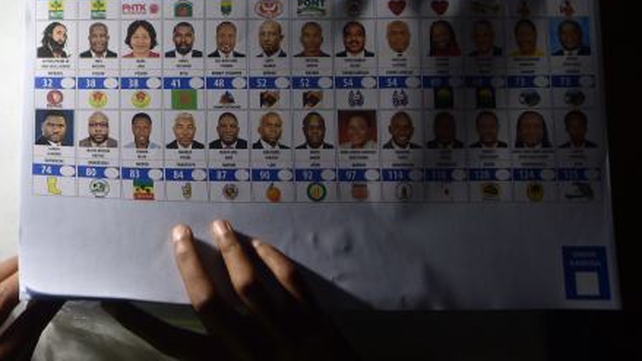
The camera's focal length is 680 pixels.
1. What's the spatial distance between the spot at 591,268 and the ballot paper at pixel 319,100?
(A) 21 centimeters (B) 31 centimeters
A
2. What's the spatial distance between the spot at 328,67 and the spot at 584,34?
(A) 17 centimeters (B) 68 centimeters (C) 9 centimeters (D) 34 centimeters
A
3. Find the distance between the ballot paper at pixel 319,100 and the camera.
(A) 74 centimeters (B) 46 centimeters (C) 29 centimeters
B
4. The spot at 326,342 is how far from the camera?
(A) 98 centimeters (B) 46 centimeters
B
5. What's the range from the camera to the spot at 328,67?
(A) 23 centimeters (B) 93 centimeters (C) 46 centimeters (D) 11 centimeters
C
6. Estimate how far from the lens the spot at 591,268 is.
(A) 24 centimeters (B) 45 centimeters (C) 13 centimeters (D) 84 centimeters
B
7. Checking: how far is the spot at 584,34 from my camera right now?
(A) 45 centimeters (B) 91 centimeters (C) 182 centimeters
A
